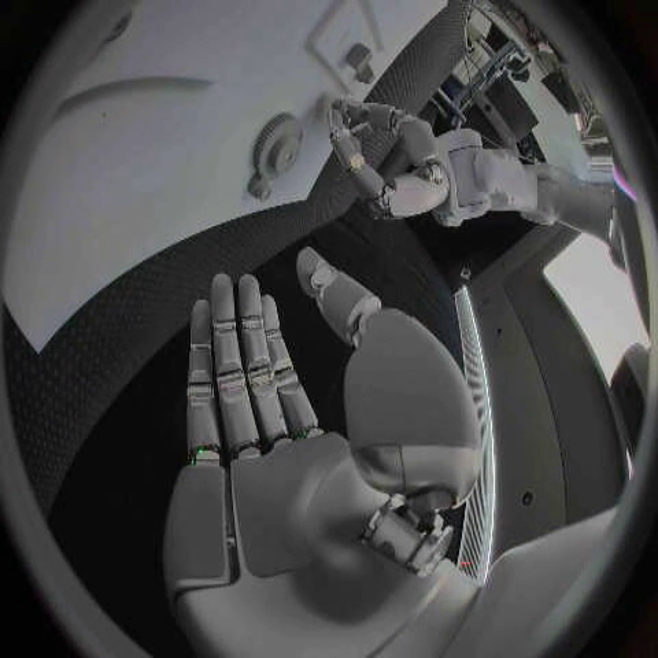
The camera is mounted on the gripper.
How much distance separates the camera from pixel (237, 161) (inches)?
5.2 inches
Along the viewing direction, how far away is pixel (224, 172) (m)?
0.127 metres
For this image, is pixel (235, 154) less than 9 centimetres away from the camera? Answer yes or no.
No
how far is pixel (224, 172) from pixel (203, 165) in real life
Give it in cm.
2.6 centimetres
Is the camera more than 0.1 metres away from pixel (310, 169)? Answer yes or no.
Yes
